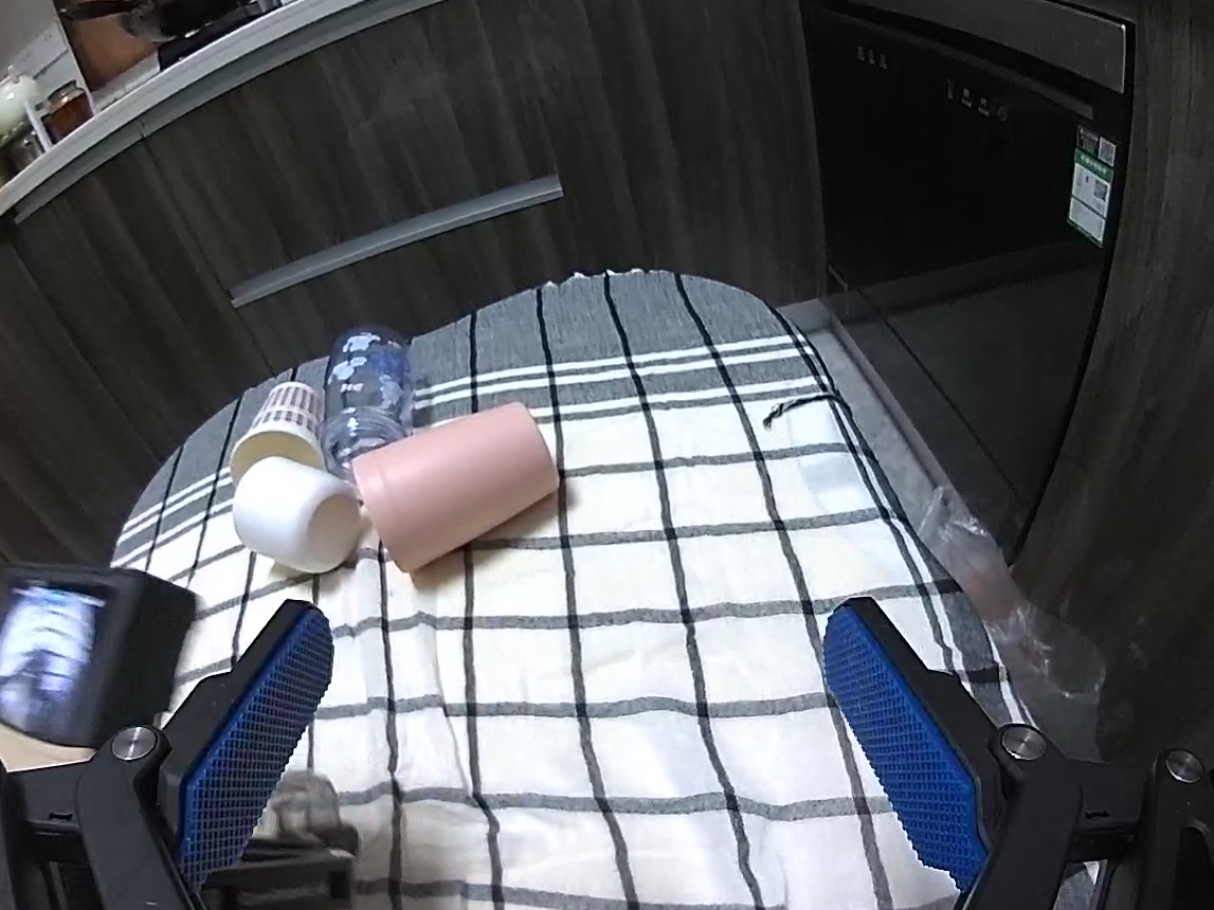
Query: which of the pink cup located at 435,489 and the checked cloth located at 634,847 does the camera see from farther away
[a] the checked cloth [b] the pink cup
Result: b
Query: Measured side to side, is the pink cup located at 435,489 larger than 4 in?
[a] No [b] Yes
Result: a
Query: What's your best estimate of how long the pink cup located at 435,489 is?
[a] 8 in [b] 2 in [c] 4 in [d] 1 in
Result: c
